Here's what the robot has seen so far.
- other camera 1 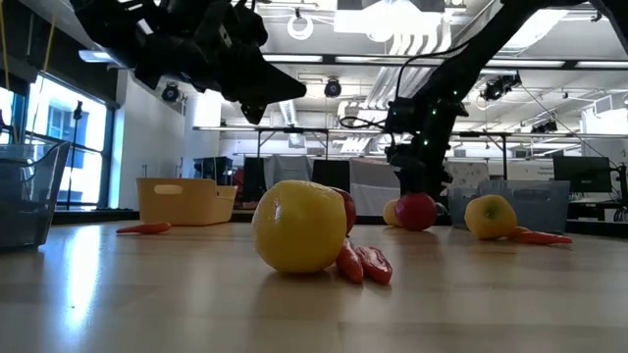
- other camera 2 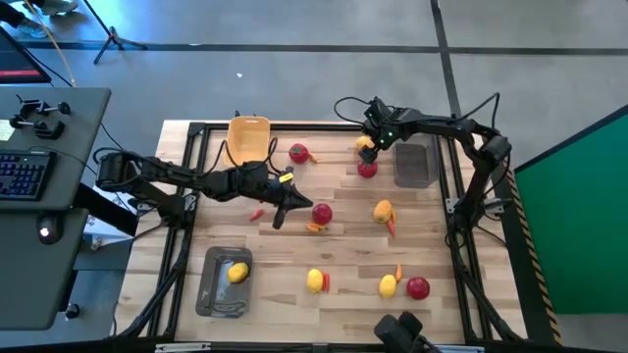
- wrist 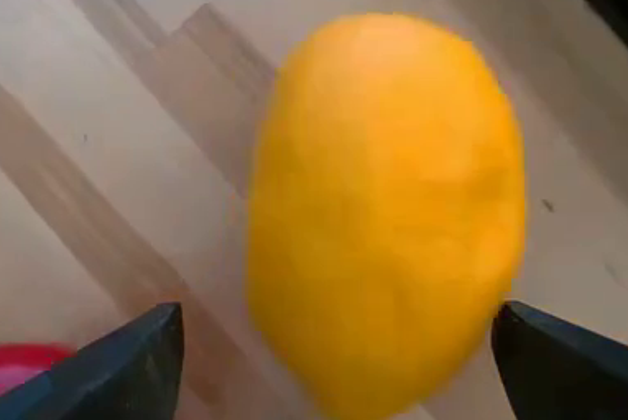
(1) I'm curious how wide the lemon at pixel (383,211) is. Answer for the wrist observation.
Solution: Approx. 0.055 meters
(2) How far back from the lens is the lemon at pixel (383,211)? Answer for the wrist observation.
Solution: Approx. 0.096 meters
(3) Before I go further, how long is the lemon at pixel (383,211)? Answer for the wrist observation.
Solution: Approx. 0.081 meters
